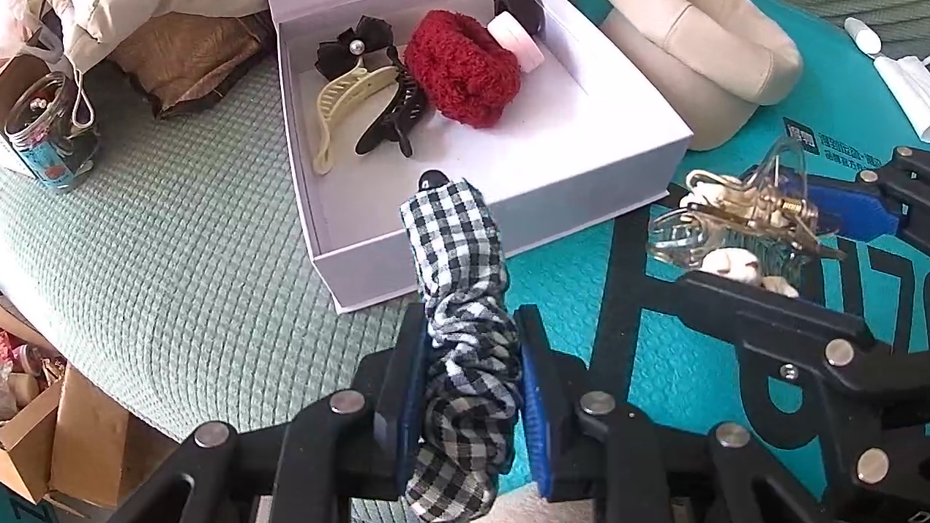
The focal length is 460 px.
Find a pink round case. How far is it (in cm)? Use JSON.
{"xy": [517, 39], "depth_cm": 32.4}
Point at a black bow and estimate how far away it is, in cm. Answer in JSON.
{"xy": [351, 45], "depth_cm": 32.9}
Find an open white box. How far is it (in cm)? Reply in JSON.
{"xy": [625, 162], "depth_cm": 23.9}
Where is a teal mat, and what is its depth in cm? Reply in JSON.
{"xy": [684, 367], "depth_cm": 22.6}
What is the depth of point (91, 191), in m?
0.286
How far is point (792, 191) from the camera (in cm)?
10.5
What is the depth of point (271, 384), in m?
0.222
